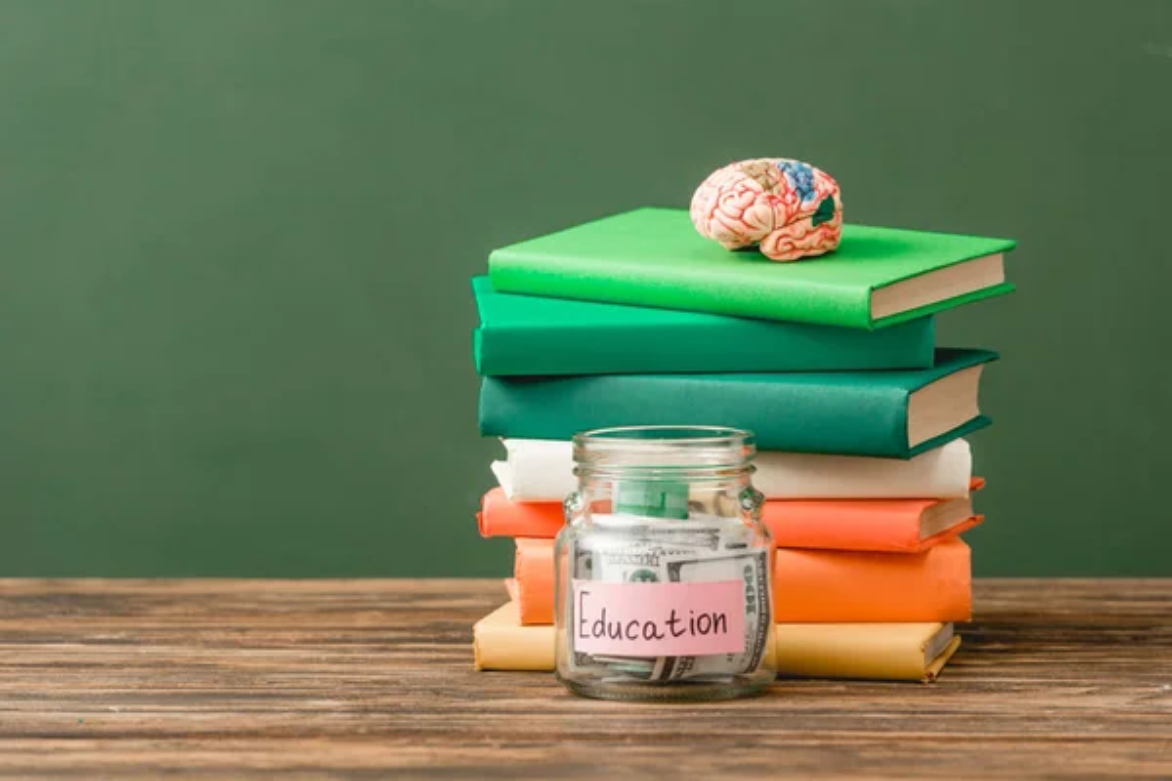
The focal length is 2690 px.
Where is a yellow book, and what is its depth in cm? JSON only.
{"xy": [790, 649], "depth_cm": 108.4}
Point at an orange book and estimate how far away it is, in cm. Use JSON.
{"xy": [786, 522], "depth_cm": 109.4}
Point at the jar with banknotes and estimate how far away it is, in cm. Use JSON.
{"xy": [665, 567], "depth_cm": 102.2}
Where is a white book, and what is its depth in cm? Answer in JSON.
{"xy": [770, 475], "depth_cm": 109.8}
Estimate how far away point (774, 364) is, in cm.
109.1
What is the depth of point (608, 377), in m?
1.10
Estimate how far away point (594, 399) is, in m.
1.10
